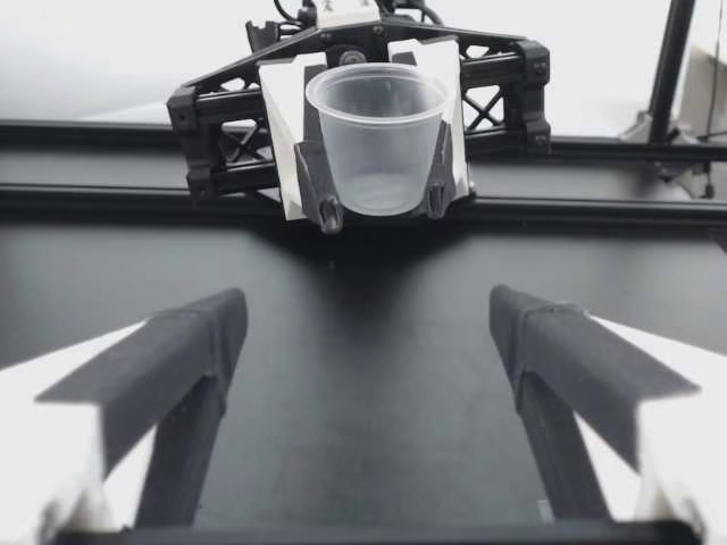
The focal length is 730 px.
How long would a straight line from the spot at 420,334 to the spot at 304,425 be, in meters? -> About 0.109 m apart.
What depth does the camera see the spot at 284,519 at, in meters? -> It's 0.338 m away.
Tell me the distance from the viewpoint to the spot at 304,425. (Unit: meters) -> It's about 0.392 m away.
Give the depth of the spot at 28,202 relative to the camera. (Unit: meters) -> Its depth is about 0.614 m.
